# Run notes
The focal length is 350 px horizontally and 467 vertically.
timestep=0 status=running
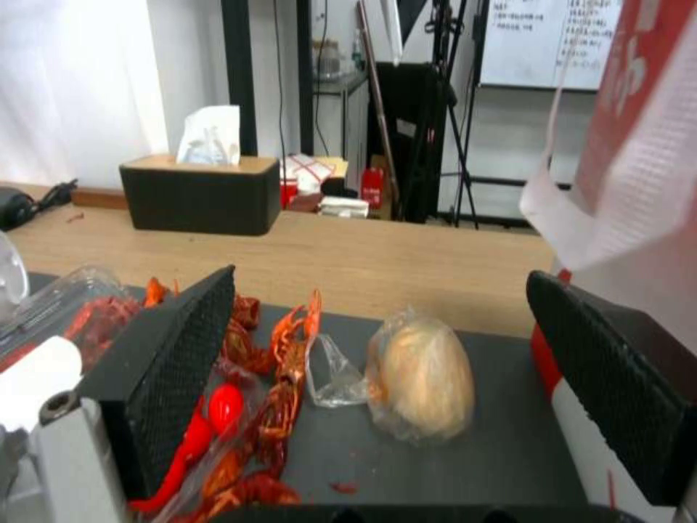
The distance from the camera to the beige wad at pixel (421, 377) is 0.268 m.
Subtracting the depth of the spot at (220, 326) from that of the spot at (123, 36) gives 0.435 m.
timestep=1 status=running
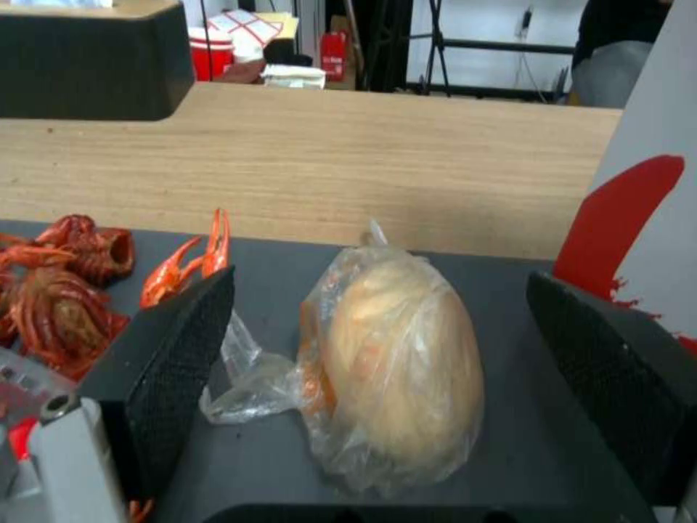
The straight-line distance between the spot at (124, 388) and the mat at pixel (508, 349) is 0.197 m.
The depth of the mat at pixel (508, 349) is 0.207 m.
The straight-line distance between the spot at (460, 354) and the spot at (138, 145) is 0.354 m.
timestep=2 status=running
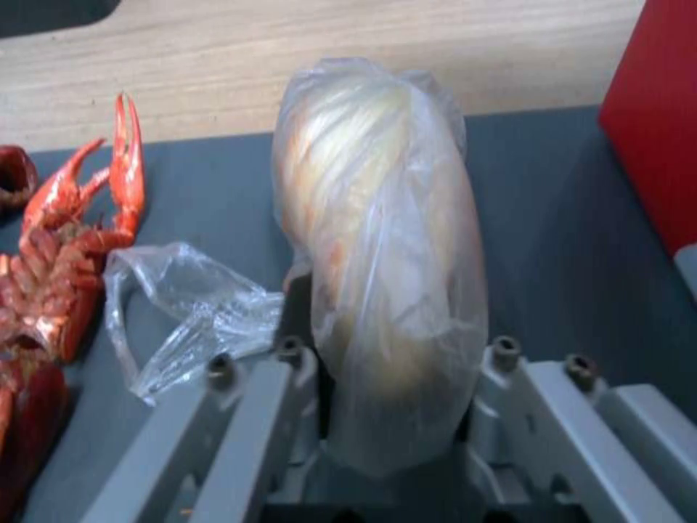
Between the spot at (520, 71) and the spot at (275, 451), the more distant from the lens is the spot at (520, 71).
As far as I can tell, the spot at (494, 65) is 0.213 m from the camera.
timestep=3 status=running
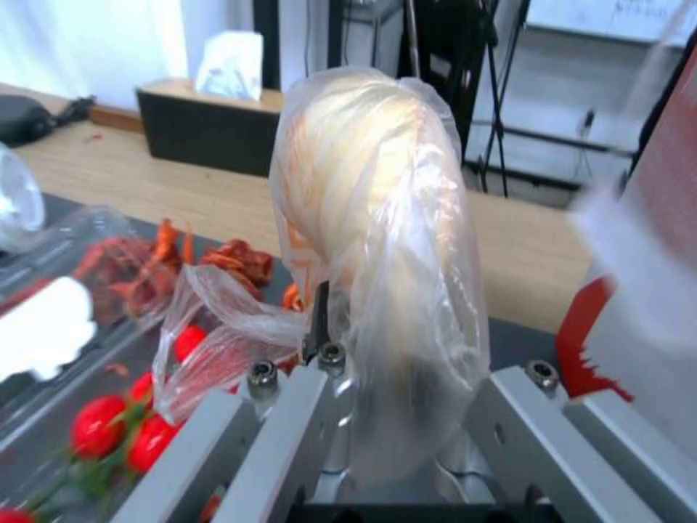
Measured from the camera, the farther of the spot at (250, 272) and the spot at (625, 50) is the spot at (625, 50).
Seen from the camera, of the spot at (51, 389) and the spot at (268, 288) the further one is the spot at (268, 288).
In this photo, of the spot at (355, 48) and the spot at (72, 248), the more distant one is the spot at (355, 48).
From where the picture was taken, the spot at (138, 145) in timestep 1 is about 0.356 m away.
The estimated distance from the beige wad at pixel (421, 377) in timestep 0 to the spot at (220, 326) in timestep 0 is 0.192 m.
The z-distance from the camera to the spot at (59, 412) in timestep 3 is 0.231 m.
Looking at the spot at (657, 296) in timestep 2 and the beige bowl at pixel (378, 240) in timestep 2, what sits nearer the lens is the beige bowl at pixel (378, 240) in timestep 2.
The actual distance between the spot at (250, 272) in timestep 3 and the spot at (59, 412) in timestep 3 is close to 0.164 m.
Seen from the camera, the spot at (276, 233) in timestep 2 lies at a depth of 0.159 m.
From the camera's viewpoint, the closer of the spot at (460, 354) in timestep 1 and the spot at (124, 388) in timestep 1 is the spot at (124, 388) in timestep 1.
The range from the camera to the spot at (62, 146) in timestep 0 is 0.681 m.
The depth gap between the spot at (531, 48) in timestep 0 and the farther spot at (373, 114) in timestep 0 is 0.502 m.
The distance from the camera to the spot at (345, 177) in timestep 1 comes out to 0.325 m.
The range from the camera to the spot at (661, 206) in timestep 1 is 0.141 m.
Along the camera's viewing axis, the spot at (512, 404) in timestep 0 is 0.309 m out.
